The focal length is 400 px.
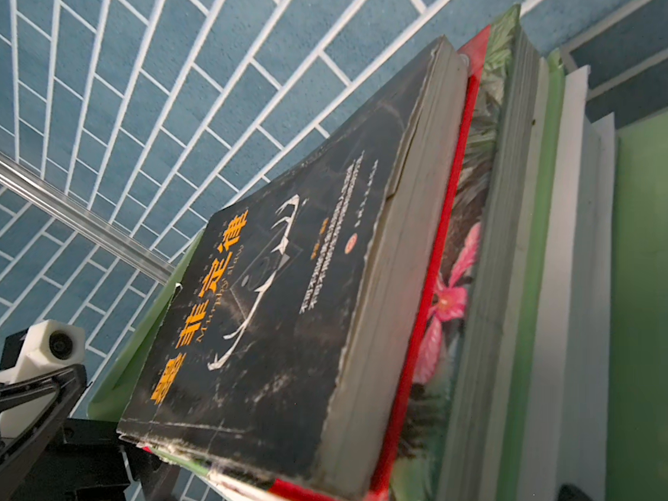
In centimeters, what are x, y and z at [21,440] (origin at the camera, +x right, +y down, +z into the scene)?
(-15.0, 8.6, 19.7)

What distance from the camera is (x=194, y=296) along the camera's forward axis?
24.3 centimetres

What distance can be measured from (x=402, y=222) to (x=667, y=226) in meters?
0.10

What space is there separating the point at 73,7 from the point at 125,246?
18.59 inches

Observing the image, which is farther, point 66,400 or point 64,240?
point 64,240

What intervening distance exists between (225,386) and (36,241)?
31.26 inches

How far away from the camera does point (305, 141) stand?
0.46 m

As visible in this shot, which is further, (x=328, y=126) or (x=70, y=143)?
(x=70, y=143)

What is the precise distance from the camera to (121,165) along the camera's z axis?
635 millimetres

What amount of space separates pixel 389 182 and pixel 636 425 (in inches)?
3.76

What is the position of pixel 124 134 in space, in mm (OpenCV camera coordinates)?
(-279, -143, 569)

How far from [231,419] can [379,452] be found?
0.06 meters

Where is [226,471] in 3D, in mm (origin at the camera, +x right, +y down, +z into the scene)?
(-31, 61, 116)

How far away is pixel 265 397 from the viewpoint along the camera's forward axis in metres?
0.11

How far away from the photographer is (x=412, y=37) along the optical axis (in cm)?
33.0

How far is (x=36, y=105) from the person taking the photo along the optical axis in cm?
59.4

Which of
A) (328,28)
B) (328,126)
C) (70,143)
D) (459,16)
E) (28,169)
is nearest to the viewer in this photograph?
(459,16)

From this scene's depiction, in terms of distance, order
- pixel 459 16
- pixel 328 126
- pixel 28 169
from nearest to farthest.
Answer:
pixel 459 16 < pixel 328 126 < pixel 28 169

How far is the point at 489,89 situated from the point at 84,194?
2.614 feet

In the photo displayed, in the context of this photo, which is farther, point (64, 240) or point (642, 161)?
point (64, 240)

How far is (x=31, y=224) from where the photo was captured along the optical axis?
0.76 m

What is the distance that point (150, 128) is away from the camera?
0.54 m

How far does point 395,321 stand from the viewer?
9.7cm
